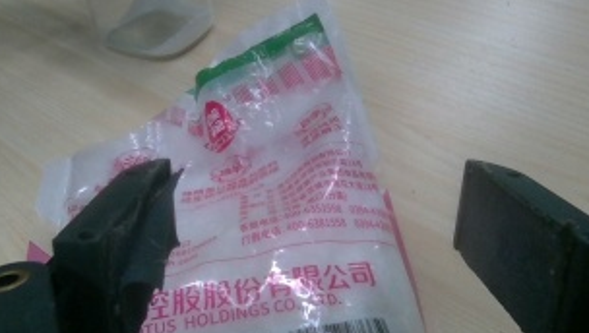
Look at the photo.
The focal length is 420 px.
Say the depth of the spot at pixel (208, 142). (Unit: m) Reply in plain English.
From the viewpoint of this photo, the spot at pixel (208, 142) is 0.211 meters away.
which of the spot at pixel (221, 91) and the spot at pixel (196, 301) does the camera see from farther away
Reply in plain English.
Comparing the spot at pixel (196, 301) and the spot at pixel (221, 91), the more distant object is the spot at pixel (221, 91).
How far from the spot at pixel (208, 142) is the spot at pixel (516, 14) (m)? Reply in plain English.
The spot at pixel (208, 142) lies at a distance from the spot at pixel (516, 14) of about 0.282 meters.
